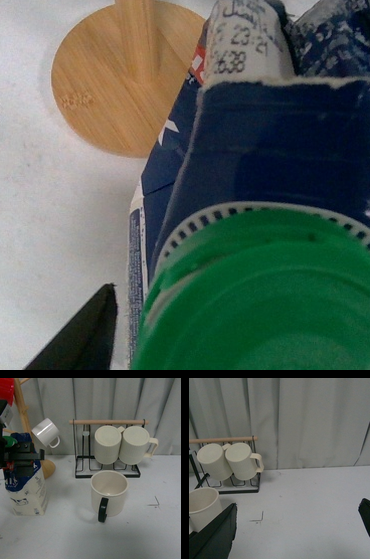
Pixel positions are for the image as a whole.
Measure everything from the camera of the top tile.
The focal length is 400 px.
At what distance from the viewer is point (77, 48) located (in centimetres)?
27.4

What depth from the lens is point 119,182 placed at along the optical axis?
254 millimetres

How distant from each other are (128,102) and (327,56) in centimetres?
20.1

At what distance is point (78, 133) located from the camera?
25.2cm

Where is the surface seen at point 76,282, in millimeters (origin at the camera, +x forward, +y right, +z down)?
(229, -63, 56)

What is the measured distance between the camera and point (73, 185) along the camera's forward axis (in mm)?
252

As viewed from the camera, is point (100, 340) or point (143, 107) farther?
point (143, 107)

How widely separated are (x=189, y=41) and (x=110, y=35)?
55mm

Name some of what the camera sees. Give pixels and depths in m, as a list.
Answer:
- green cap (284, 338): 0.054 m

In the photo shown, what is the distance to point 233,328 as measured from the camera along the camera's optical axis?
0.055 meters

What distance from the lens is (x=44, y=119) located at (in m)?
0.269

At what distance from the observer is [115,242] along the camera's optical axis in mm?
239

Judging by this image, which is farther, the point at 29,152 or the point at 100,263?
the point at 29,152

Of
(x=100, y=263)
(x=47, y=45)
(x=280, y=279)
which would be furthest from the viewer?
(x=47, y=45)

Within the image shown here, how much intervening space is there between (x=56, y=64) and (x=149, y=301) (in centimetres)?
24.1

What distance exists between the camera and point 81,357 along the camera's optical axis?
71 mm

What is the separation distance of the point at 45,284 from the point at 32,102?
126 millimetres

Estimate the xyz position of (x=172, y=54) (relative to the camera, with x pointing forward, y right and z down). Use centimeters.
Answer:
(27.3, -0.9, -8.8)
